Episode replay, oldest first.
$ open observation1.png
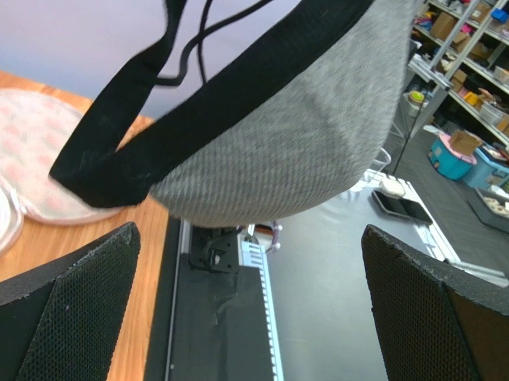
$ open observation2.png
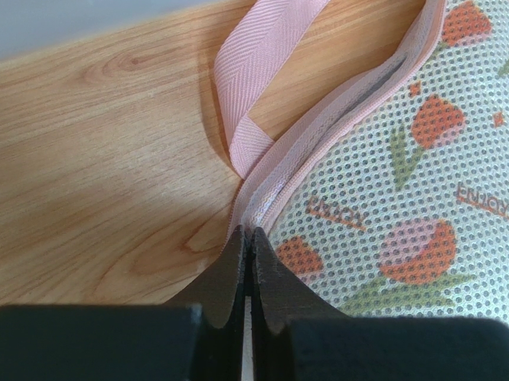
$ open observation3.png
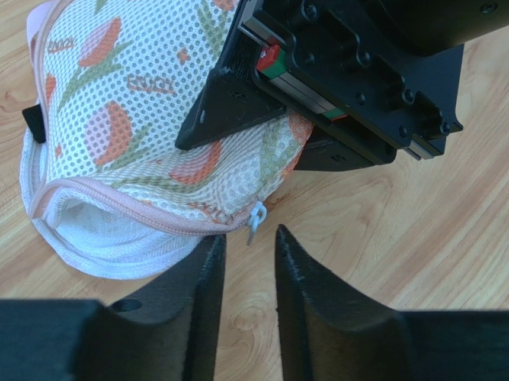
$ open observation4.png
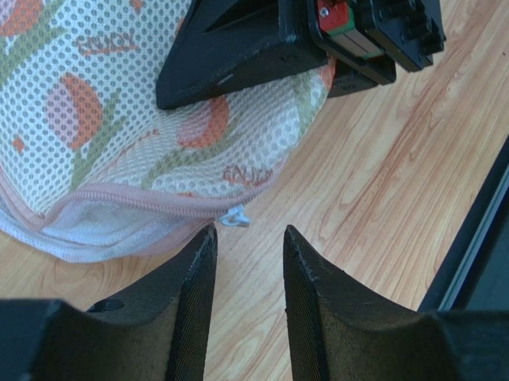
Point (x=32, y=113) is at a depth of 155 mm.
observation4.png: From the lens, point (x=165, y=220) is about 165 mm away.
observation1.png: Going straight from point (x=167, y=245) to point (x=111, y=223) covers 79 mm.
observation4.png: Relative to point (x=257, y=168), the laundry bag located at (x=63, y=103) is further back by 23 mm.
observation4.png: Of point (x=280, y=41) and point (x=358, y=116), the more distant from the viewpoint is point (x=358, y=116).
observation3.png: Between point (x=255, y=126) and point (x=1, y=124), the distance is 174 mm.
